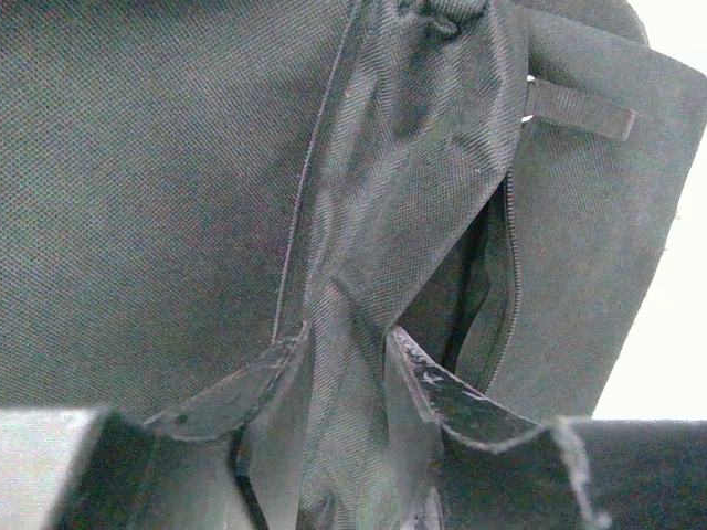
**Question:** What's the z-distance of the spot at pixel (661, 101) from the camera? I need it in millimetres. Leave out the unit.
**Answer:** 182

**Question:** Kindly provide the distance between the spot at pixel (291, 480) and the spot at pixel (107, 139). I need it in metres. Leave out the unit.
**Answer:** 0.101

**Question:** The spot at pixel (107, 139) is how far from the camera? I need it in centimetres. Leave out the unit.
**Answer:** 12.9

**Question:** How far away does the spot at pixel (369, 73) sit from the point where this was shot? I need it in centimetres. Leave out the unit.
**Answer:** 14.3

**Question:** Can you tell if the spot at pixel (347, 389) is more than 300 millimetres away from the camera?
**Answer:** No.

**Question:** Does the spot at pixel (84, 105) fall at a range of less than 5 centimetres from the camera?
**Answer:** No.

